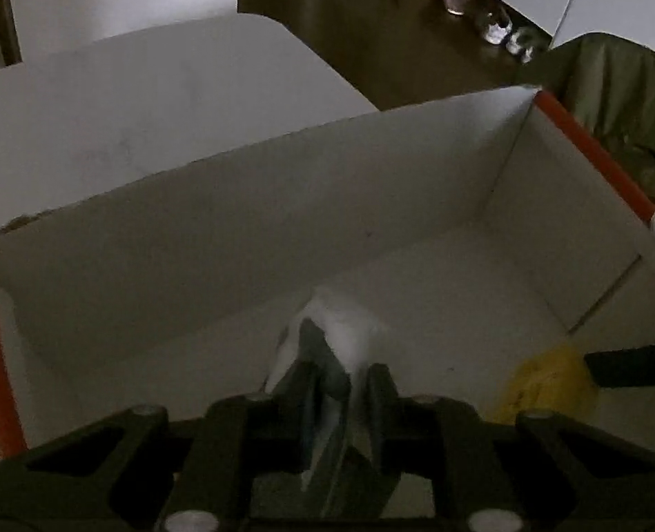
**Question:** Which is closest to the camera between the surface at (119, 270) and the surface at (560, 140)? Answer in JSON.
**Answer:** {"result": "surface at (119, 270)"}

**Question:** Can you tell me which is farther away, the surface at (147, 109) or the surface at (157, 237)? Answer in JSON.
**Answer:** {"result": "surface at (147, 109)"}

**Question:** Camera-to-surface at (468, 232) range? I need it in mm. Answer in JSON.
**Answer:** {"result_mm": 295}

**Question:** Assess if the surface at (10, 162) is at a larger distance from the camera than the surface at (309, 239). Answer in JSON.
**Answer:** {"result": true}

